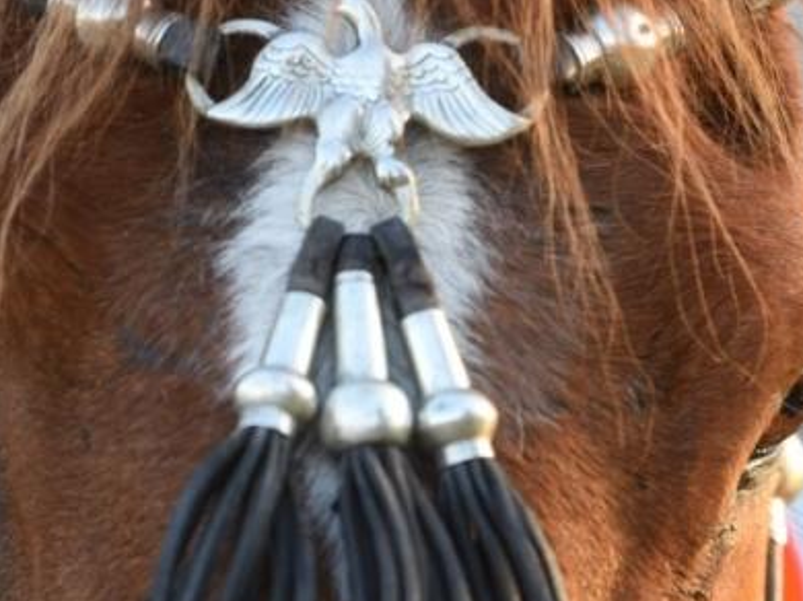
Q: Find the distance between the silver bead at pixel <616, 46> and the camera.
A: Estimated at 820 mm.
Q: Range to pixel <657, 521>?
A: Around 806 mm.
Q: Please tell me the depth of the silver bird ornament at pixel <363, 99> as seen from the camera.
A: Close to 787 mm.
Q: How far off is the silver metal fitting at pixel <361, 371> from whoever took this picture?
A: I'd say 754 mm.
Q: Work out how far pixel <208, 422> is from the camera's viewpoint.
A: Looks like 771 mm.
